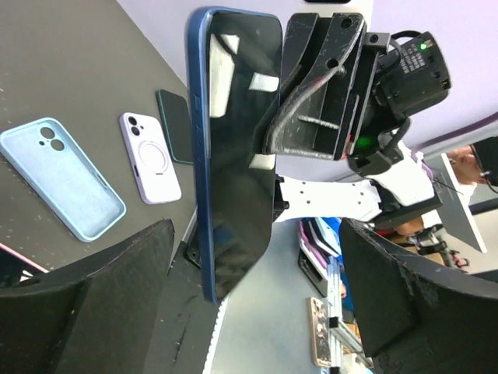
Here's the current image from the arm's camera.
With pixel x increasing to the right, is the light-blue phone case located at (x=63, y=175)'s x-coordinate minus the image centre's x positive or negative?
negative
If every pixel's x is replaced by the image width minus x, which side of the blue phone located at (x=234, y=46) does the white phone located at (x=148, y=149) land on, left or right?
right
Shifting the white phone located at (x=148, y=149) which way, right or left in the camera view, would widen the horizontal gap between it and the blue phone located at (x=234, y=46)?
left
